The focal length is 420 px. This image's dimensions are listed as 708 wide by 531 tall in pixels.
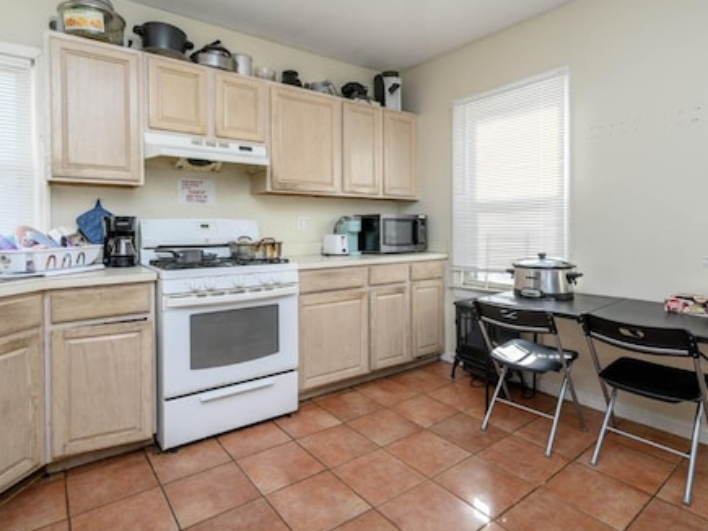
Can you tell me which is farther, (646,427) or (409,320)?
(409,320)

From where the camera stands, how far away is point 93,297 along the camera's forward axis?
2.10 metres

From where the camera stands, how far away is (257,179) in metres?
3.13

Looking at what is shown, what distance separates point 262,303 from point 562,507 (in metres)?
1.78

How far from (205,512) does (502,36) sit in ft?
11.5

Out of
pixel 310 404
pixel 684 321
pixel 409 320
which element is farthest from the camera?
pixel 409 320

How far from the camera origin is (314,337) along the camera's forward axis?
291cm

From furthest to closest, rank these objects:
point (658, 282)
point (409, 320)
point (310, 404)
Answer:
point (409, 320) > point (310, 404) > point (658, 282)

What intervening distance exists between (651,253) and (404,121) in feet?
7.13

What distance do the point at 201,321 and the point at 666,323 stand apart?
92.2 inches

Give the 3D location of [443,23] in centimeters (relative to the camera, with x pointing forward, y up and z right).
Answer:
(297, 178, 66)

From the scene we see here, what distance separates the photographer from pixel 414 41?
3.27m

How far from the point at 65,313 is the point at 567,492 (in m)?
2.46

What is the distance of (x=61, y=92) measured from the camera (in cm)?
220

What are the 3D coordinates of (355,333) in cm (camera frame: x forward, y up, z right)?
(311, -48, 1)

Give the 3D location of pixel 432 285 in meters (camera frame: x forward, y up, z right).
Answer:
(3.61, -0.16, 0.66)

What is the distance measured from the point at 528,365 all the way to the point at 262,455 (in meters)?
1.50

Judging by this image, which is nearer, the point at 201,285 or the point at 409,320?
the point at 201,285

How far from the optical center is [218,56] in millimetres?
2680

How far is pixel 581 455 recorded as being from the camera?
89.0 inches

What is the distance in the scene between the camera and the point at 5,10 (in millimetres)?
2264

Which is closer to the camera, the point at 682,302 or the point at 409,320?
the point at 682,302

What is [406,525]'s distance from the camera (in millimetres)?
1768
